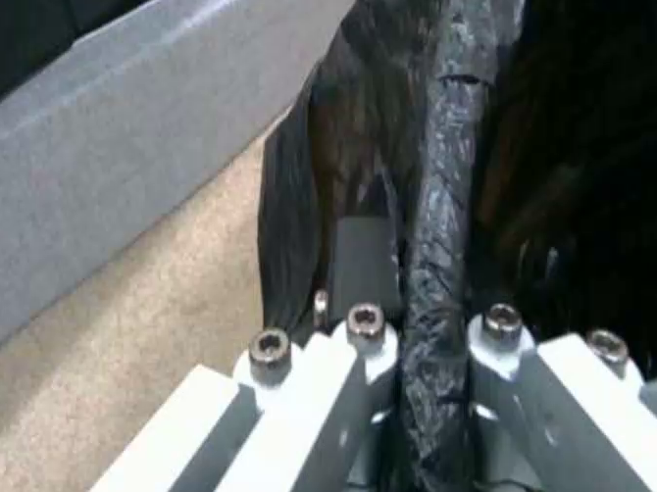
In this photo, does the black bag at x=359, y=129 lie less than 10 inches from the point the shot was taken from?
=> Yes.
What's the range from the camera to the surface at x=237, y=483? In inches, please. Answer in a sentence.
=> The camera is separated from the surface at x=237, y=483 by 2.7 inches.
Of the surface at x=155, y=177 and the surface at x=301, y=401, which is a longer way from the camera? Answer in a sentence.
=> Out of the surface at x=155, y=177 and the surface at x=301, y=401, the one further from the camera is the surface at x=155, y=177.
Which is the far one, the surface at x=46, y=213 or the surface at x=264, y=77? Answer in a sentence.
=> Ranking the surface at x=46, y=213 and the surface at x=264, y=77 by depth, the farther comes out as the surface at x=264, y=77.
